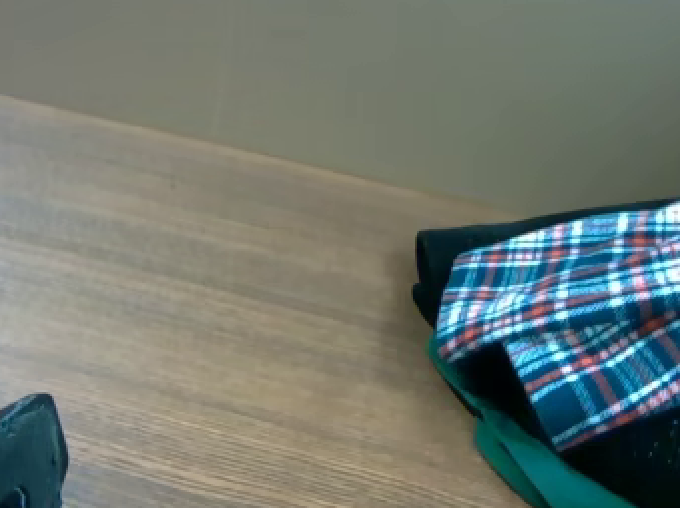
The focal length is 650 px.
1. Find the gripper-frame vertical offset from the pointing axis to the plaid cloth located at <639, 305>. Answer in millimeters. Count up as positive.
-111
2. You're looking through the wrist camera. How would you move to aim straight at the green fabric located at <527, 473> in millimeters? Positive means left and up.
-66, -186
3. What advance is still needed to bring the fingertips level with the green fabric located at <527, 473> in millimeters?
160
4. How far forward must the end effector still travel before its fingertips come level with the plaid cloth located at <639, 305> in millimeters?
195
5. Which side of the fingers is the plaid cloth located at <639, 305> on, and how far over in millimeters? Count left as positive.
-121
